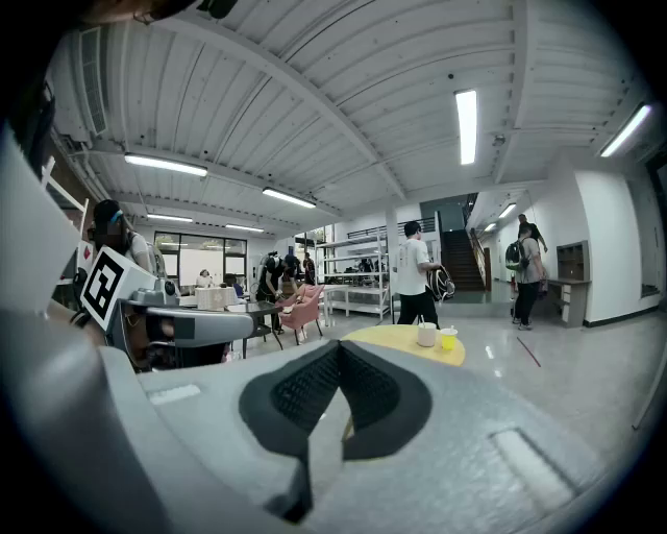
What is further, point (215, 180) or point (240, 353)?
point (215, 180)

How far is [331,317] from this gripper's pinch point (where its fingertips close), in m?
3.84

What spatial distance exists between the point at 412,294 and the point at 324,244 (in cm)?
326.9

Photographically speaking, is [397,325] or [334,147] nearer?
[397,325]

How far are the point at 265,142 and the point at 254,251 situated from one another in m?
5.29

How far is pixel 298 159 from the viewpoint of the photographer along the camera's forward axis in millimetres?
2368

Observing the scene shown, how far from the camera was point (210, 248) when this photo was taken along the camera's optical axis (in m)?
5.34

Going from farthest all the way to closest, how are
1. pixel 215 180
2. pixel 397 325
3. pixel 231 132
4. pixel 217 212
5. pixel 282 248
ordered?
pixel 282 248 > pixel 217 212 > pixel 215 180 > pixel 231 132 > pixel 397 325

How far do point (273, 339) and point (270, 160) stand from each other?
3095mm

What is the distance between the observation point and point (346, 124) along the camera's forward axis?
60.54 inches

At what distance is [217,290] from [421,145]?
5.00 m

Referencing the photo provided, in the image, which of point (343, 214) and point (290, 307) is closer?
point (290, 307)

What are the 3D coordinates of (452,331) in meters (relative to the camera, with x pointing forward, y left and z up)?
(0.582, -0.515, -0.297)

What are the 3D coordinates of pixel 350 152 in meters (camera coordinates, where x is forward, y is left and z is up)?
(2.286, -0.226, 1.839)

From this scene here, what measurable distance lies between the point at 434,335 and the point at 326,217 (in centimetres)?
506.5

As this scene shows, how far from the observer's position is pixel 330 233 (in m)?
7.58

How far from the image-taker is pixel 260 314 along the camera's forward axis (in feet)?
5.89

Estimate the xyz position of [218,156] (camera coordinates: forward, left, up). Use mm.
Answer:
(1951, 1958, 1776)

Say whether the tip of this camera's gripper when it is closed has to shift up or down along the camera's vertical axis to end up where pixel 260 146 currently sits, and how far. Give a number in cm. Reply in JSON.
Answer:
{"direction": "up", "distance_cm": 185.6}

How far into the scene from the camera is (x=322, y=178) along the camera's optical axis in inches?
119.56

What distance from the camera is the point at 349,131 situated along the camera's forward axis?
1.63 meters

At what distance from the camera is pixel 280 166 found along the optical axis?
251.1 centimetres

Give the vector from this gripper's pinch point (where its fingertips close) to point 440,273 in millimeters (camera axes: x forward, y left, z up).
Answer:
(1493, -1173, -52)

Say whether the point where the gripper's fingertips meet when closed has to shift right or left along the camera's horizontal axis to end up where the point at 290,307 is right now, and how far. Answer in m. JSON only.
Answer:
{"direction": "left", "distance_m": 0.835}

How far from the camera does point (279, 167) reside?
253.8 cm

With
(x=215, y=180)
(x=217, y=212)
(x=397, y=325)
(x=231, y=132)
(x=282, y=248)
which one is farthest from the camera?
(x=282, y=248)

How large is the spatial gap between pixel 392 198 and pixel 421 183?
858 millimetres
